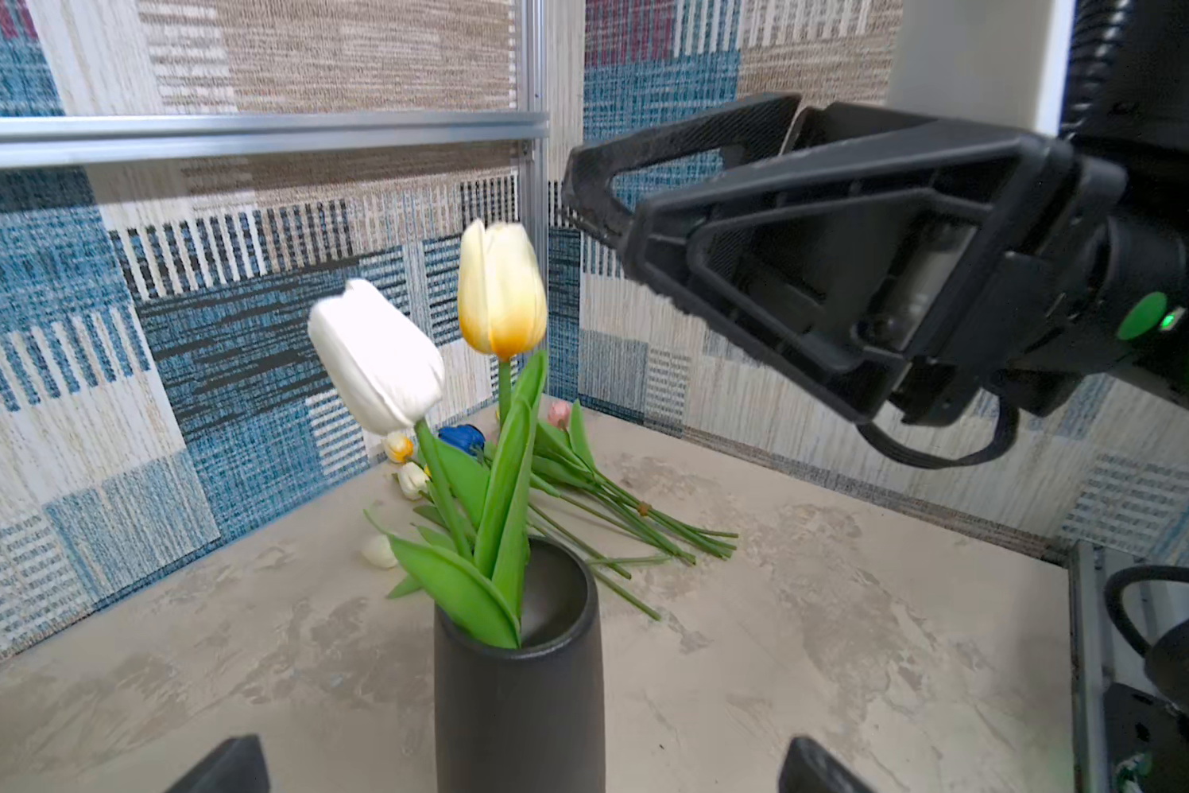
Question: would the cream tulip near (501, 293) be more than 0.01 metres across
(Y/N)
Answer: Y.

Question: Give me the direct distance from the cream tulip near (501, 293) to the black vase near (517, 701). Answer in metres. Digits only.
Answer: 0.144

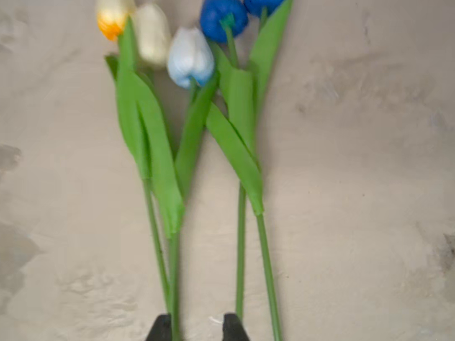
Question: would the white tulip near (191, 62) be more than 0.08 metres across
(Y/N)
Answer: N.

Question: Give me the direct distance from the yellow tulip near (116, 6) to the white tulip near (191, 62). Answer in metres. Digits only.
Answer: 0.082

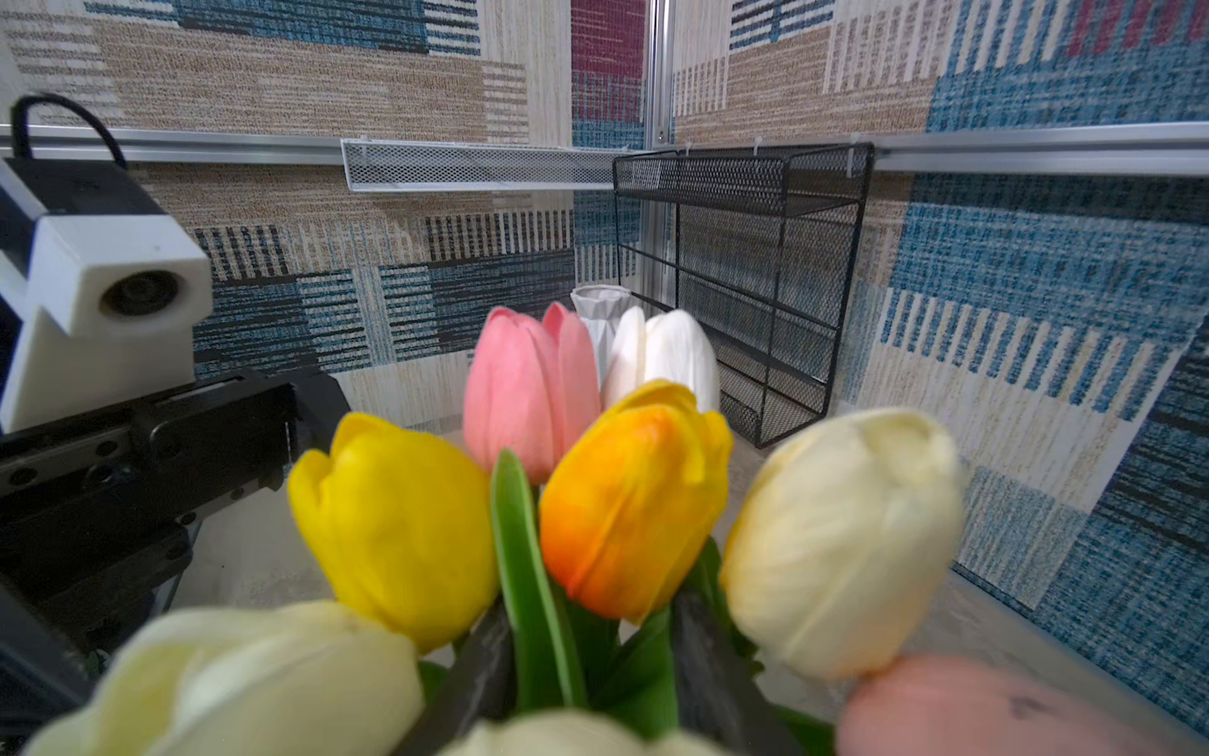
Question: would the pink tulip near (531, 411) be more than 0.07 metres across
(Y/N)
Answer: N.

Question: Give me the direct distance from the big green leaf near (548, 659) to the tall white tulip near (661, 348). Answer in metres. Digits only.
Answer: 0.073

